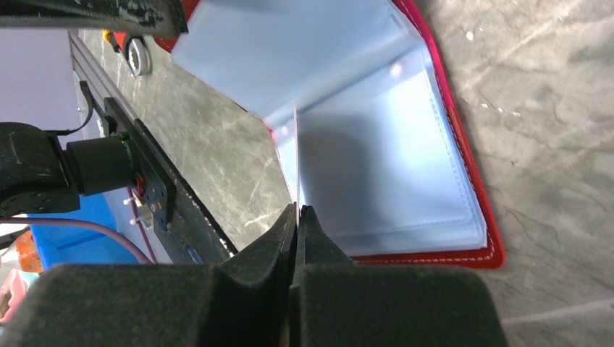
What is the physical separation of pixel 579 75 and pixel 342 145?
8.7 centimetres

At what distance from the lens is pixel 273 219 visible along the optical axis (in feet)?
0.690

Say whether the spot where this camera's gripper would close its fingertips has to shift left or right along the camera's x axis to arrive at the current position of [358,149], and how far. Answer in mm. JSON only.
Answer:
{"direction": "right", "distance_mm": 26}

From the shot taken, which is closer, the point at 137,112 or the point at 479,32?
the point at 479,32

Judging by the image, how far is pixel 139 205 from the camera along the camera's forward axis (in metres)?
0.442

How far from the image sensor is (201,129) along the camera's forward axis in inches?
10.04

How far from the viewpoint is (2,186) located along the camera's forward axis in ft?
0.890

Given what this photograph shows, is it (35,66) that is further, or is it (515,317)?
(35,66)

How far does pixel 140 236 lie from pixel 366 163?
45.9 cm

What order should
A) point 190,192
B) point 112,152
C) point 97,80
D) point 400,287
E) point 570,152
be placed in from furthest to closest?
1. point 97,80
2. point 112,152
3. point 190,192
4. point 570,152
5. point 400,287

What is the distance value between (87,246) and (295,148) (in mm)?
529

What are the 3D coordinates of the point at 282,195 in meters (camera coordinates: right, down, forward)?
(-0.019, 0.015, 0.197)

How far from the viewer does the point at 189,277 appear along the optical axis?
32 mm

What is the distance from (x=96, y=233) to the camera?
0.538m

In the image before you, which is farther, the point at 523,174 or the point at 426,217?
the point at 426,217

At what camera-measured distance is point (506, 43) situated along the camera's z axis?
0.314 ft

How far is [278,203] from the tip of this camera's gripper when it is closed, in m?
0.055

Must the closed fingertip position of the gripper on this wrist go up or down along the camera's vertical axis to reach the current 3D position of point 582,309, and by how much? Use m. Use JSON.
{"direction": "down", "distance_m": 0.024}

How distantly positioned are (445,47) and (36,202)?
369 millimetres

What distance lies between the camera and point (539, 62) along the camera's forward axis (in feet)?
0.299

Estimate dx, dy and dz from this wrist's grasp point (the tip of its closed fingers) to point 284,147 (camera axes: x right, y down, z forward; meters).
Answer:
(-0.010, -0.033, 0.026)

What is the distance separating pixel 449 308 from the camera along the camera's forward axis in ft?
0.099

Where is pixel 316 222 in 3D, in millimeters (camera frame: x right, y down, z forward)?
(1, 19, 117)

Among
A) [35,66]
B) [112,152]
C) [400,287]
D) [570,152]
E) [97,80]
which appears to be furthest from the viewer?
[35,66]

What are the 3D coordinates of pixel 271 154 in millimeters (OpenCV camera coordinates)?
(-25, -11, 195)

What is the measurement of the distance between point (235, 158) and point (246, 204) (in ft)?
0.113

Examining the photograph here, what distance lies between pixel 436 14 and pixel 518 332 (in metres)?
0.118
